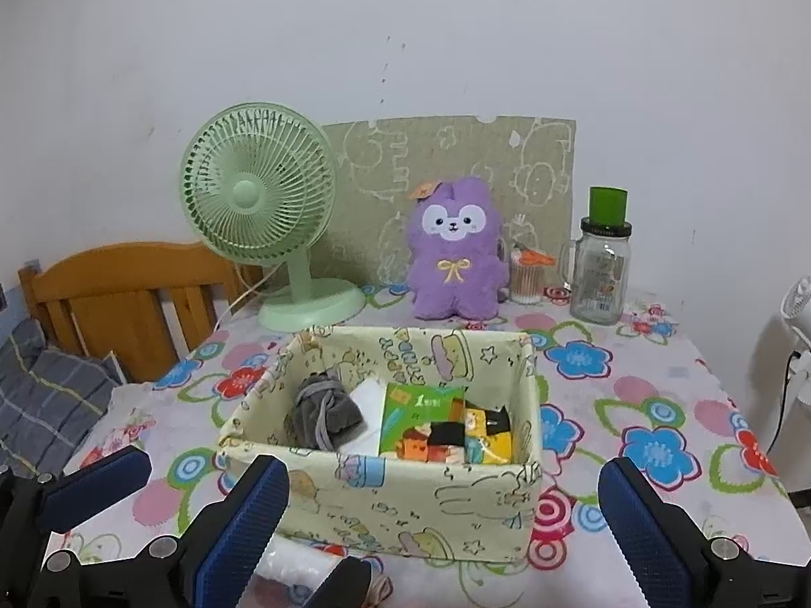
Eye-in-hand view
Prompt: Is a green desk fan visible? Yes or no?
Response: Yes

Prompt: Find the grey drawstring pouch. Give the pixel, then the depth in m.
Response: (x=322, y=415), 0.29m

Prompt: Point to the pale yellow fabric basket, then give the depth in m.
Response: (x=379, y=506), 0.23m

Prompt: Point to the purple plush toy.
Response: (x=456, y=250)

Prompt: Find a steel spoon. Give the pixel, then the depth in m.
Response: The camera can't see the steel spoon from here.

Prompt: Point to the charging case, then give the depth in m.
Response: I don't see the charging case anywhere in the frame.

